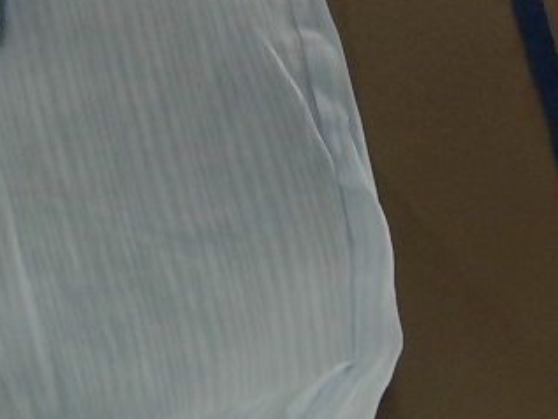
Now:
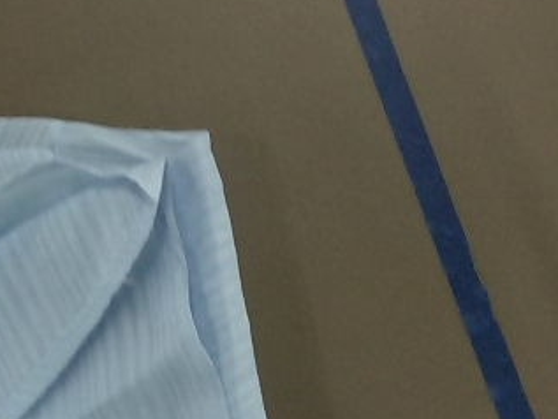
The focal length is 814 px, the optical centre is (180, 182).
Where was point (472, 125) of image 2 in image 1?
out of view
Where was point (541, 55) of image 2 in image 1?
out of view
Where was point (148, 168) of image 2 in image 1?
out of view
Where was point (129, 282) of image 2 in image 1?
out of view
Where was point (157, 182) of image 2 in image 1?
out of view
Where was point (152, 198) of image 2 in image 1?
out of view
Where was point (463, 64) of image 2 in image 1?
out of view
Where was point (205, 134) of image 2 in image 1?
out of view
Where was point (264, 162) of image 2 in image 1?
out of view
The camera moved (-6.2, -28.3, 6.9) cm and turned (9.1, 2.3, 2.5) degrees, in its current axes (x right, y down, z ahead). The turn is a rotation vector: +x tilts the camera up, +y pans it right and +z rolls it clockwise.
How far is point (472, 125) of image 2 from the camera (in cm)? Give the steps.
Match in image 1: out of view, so can't triangulate
Depth by eye ≈ 26.4 cm
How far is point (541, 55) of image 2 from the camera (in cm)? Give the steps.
Match in image 1: out of view, so can't triangulate
Depth by eye ≈ 26.4 cm
